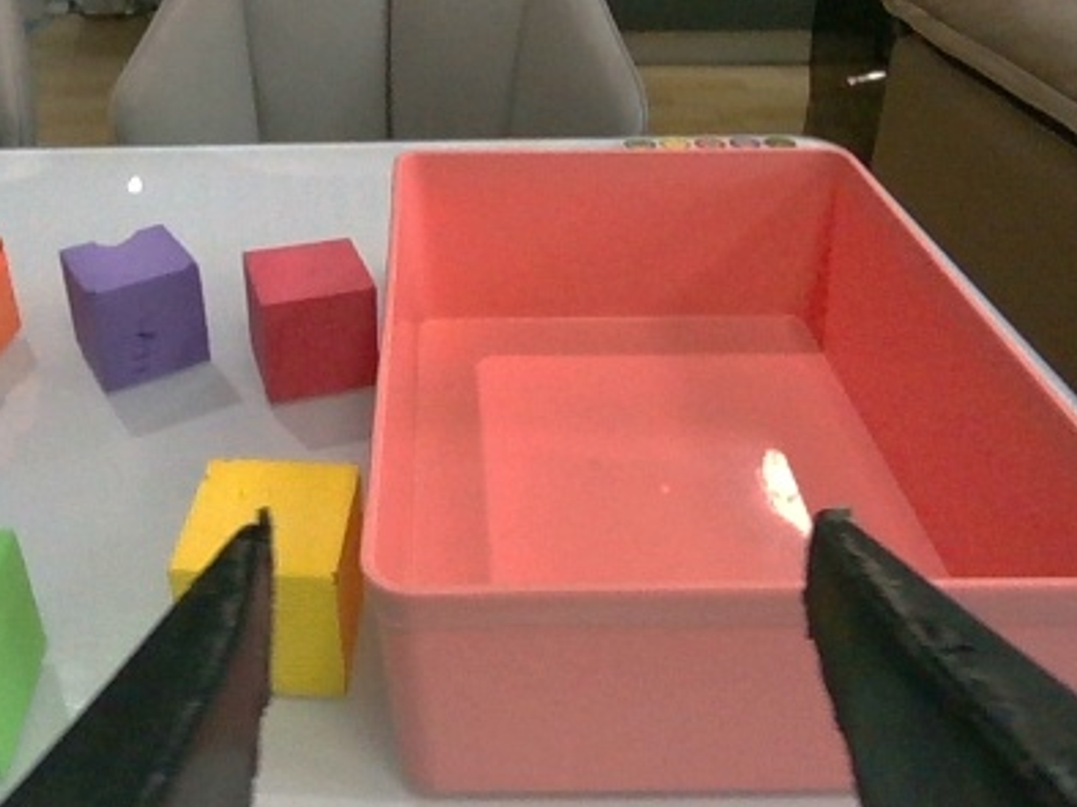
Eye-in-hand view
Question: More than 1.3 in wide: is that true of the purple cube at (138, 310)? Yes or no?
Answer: yes

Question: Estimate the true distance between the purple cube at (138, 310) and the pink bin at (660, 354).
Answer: roughly 11.1 in

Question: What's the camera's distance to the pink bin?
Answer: roughly 23.6 in

